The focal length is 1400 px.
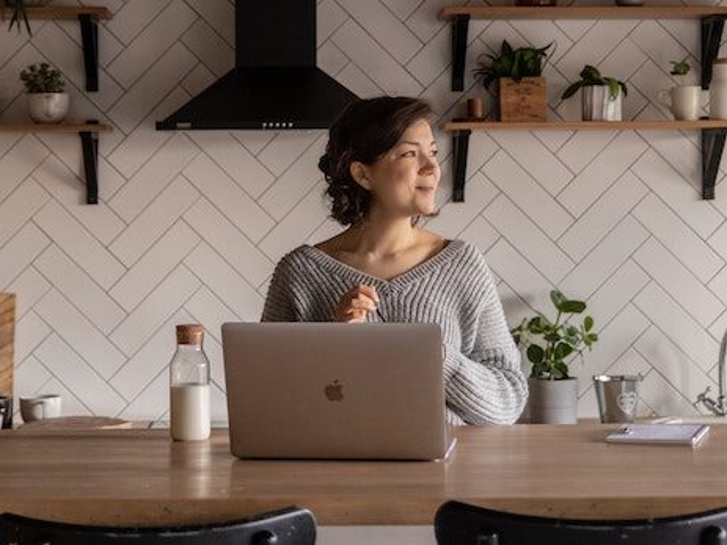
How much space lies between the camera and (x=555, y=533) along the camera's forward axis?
1.73 meters

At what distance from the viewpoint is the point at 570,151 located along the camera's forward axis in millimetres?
4236

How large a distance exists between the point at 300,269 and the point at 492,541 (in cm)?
126

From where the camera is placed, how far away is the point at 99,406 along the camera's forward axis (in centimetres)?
418

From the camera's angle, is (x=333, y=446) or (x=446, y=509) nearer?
(x=446, y=509)

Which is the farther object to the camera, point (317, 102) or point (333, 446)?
point (317, 102)

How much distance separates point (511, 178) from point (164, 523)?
253 cm

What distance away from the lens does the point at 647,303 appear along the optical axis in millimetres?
4250

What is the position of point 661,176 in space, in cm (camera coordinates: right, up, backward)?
(90, 29, -425)

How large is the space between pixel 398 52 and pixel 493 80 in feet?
0.98

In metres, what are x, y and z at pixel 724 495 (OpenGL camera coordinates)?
(0.48, -0.30, -1.87)

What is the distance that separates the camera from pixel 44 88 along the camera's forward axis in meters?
4.03

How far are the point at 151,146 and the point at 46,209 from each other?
0.37 m

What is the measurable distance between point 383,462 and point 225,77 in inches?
80.7

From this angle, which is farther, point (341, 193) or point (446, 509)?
point (341, 193)

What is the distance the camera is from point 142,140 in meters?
4.18

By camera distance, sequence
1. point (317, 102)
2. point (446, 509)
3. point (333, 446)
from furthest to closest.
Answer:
point (317, 102) > point (333, 446) > point (446, 509)

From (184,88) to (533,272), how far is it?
3.88 feet

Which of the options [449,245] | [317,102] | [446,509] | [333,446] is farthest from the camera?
[317,102]

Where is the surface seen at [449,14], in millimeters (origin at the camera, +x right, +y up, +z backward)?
(251, 750, -4082)

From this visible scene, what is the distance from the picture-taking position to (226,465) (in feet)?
7.04

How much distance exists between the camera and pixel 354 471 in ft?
6.79

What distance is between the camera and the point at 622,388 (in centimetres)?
402
